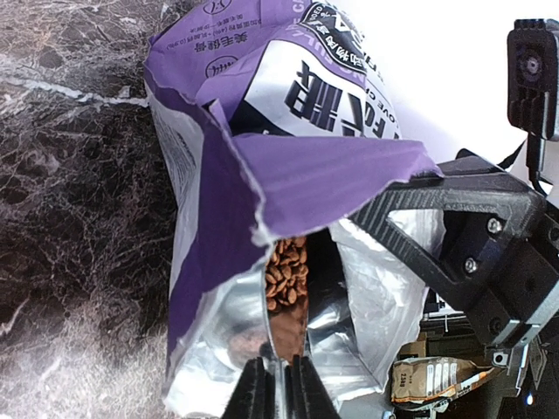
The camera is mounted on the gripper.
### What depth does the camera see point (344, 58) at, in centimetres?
Point (344, 58) sits about 13.8 centimetres away.

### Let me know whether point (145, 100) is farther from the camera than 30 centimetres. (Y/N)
N.

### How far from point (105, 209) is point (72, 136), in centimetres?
roughly 4.8 centimetres

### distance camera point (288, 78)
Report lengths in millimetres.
It's about 119 millimetres away.

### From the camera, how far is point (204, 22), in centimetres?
The camera is 16.4 centimetres from point (204, 22).

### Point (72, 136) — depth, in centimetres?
I'd estimate 14.4 centimetres.

